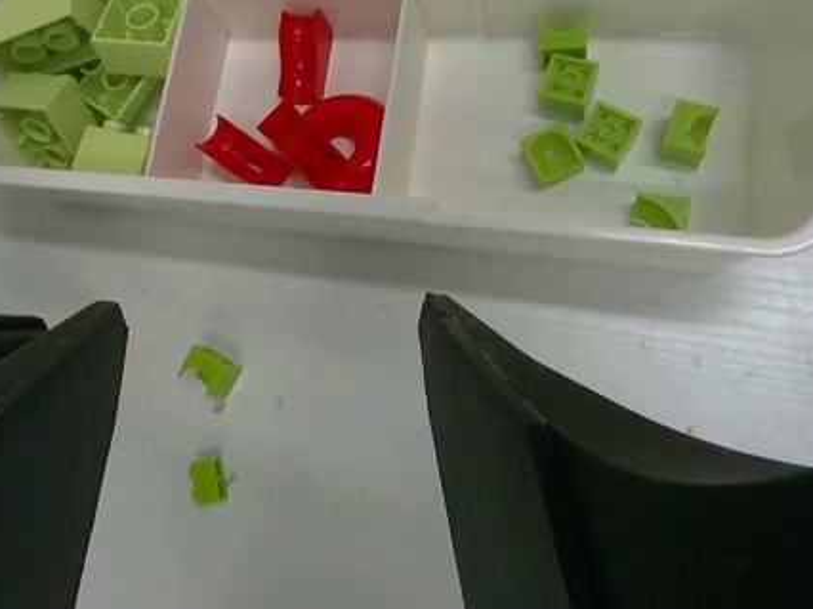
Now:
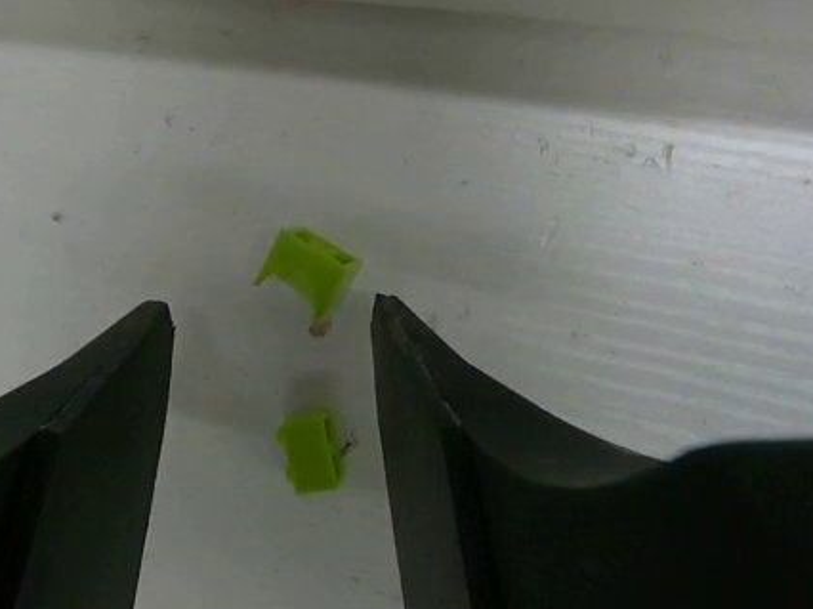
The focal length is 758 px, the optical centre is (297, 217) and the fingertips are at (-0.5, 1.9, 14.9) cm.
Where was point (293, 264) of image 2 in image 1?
[201, 366]
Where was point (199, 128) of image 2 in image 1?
[160, 293]
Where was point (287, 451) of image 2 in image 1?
[193, 480]
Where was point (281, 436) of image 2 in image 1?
[190, 471]
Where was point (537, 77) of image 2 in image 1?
[336, 265]
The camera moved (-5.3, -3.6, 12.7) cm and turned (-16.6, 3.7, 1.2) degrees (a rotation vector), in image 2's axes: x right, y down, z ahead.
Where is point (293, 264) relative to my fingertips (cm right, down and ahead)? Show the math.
Match in image 1: (201, 366)
Lens distortion: small
With the camera's turn undone = (201, 366) rotated by (16.6, -3.7, -1.2) degrees = (153, 147)
Shift in x = 153 − 293 = -140 px
Pixels from centre = 153 − 297 = -144 px
Depth = (focal length × move right − pixels from centre × move ahead) ÷ shift = (758 × (-5.3) − (-144) × 12.7) ÷ (-140) = (-4017.4 − (-1828.8)) ÷ (-140) = -2188.6 ÷ (-140) = 15.6 cm
Right of the camera = (x − centre x) × depth ÷ focal length = (293 − 297) × 15.6 ÷ 758 = -0.1 cm
Down from the camera = (y − centre y) × depth ÷ focal length = (264 − 217) × 15.6 ÷ 758 = 1.0 cm
From the fingertips = (right, down, depth) − fingertips = (-0.1, 1.0, 15.6) − (-0.5, 1.9, 14.9) = (0.4, -0.9, 0.7) cm
If I closed now, would that point be between the fingertips? maybe
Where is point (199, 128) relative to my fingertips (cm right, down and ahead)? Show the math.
Match in image 1: (160, 293)
Lens distortion: small
With the camera's turn undone = (160, 293) rotated by (16.6, -3.7, -1.2) degrees = (106, 74)
Shift in x = 106 − 199 = -93 px
Pixels from centre = 106 − 297 = -191 px
Depth = (focal length × move right − pixels from centre × move ahead) ÷ shift = (758 × (-5.3) − (-191) × 12.7) ÷ (-93) = (-4017.4 − (-2425.7)) ÷ (-93) = -1591.7 ÷ (-93) = 17.1 cm
Right of the camera = (x − centre x) × depth ÷ focal length = (199 − 297) × 17.1 ÷ 758 = -2.2 cm
Down from the camera = (y − centre y) × depth ÷ focal length = (128 − 217) × 17.1 ÷ 758 = -2.0 cm
From the fingertips = (right, down, depth) − fingertips = (-2.2, -2.0, 17.1) − (-0.5, 1.9, 14.9) = (-1.7, -3.9, 2.2) cm
If I closed now, would that point be between the fingertips? no
